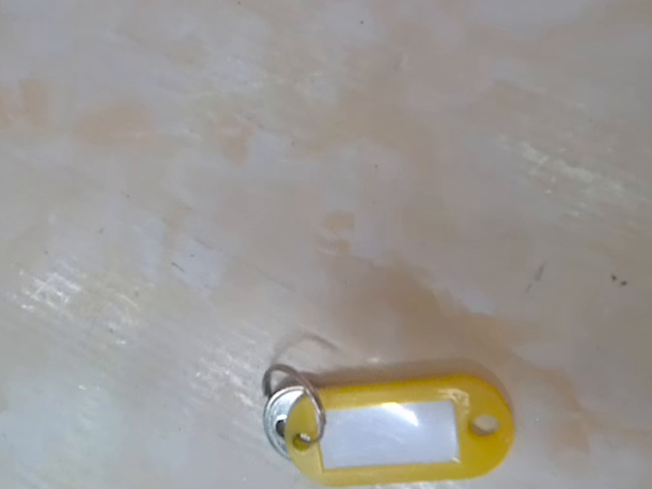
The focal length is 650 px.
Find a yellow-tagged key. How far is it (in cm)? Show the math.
Pixel: (394, 430)
Edge pixels: (264, 423), (512, 435)
Size in the image = √((512 − 264)² + (435 − 423)²) = 248 px
True size ≈ 5.4 cm
Distance from the camera = focal length × true size / size in the image = 650 × 5.4 / 248 = 14.2 cm
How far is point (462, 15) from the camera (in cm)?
12.5
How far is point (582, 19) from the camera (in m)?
0.12
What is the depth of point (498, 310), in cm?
13.4
